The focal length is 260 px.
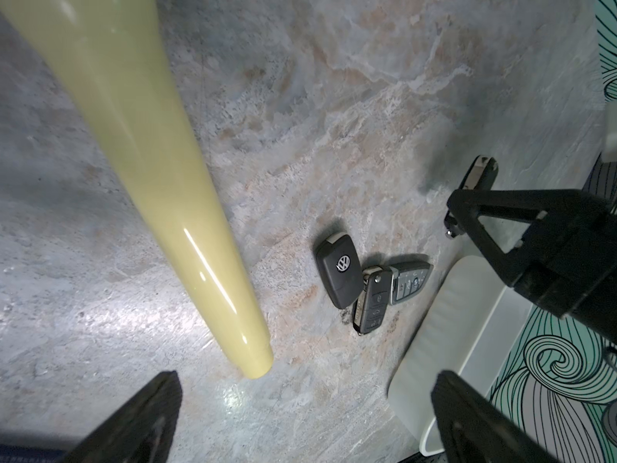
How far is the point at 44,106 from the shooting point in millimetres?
102

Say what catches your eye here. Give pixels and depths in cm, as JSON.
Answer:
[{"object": "silver-faced fob", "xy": [409, 281], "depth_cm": 26.9}, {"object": "Volkswagen badge", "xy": [344, 263], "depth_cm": 20.1}, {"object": "black flip key", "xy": [374, 304], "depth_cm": 23.9}]

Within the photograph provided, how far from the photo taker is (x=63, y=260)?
11.8 centimetres

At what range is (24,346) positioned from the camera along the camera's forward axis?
0.119m

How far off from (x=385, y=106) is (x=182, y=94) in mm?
144

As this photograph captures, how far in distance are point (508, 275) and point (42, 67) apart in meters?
0.264

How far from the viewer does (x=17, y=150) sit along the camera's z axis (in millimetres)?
101

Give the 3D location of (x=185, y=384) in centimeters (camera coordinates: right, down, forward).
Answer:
(-8.3, 9.7, 17.2)

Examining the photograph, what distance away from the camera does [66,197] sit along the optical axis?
0.113 metres

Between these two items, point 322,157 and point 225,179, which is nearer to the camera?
point 225,179

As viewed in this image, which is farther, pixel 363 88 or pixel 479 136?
pixel 479 136

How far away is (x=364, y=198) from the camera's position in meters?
0.217

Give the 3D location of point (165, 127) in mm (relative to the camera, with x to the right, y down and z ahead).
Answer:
(-55, -37, 99)

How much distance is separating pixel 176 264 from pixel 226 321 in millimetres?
41

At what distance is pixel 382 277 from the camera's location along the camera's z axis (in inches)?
9.20

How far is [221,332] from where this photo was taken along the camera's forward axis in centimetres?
14.6

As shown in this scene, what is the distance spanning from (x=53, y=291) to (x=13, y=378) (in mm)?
44

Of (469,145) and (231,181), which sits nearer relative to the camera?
(231,181)
